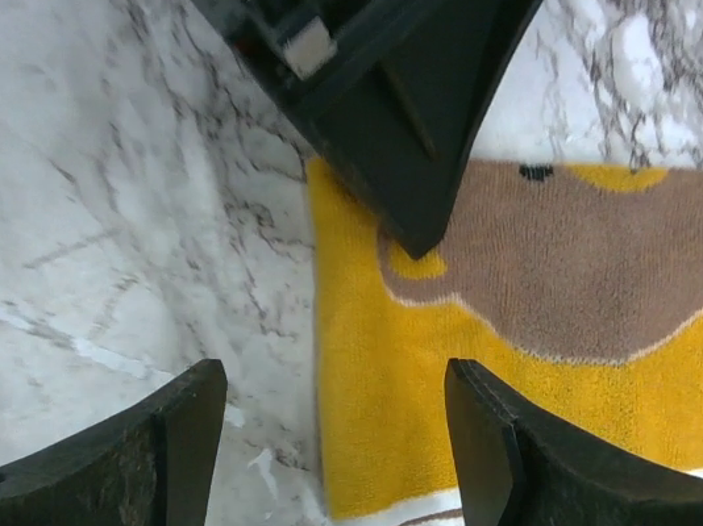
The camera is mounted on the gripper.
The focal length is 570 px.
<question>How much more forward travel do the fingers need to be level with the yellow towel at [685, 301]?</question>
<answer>6.0 cm</answer>
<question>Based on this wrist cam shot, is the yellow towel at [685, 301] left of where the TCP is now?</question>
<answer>no</answer>
